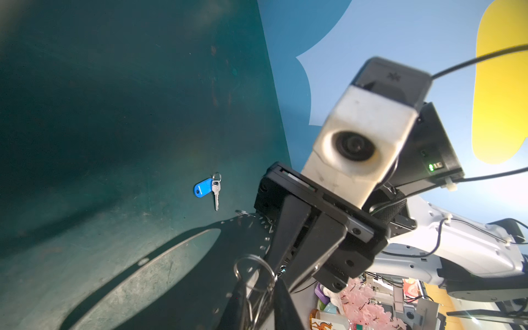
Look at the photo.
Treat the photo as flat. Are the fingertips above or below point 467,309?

above

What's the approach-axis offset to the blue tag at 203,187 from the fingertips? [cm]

22.3

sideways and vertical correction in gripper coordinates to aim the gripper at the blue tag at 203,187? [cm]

9.4 left, 6.2 down

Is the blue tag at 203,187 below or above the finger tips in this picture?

above

